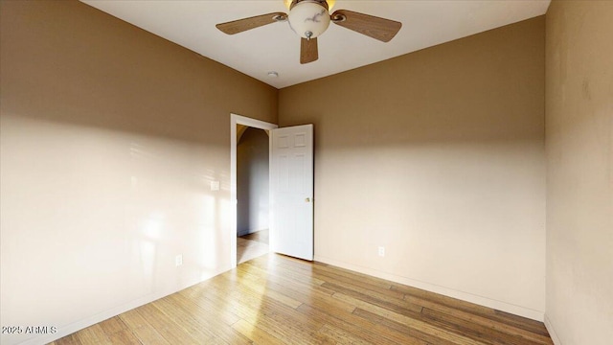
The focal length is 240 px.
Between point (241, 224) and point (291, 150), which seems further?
point (241, 224)

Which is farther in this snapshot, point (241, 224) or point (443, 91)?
point (241, 224)

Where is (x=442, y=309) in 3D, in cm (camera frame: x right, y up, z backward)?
(131, -132, -228)

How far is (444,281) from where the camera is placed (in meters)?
2.53

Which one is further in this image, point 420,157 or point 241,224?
point 241,224

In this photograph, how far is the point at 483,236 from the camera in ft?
7.64

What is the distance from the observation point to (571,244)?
5.16ft

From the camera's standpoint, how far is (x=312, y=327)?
2.01m

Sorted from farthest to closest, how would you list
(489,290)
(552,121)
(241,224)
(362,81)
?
(241,224) > (362,81) > (489,290) > (552,121)

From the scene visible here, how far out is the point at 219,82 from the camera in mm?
3025

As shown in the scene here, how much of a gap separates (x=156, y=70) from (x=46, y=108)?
960mm

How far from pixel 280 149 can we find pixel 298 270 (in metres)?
1.81

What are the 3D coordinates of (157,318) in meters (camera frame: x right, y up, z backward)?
(-1.34, -1.31, -2.12)

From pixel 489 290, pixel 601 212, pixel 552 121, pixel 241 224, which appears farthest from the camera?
pixel 241 224

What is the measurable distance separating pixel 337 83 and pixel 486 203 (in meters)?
2.26

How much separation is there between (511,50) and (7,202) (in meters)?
4.23

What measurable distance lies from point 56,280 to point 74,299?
0.72ft

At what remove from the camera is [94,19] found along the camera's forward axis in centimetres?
203

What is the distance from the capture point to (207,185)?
289 centimetres

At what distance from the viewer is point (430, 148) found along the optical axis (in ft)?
8.55

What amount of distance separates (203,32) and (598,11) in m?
2.87

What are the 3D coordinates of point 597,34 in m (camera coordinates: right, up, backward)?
(1.57, 0.74, -1.28)

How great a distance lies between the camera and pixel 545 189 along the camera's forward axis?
2.07m
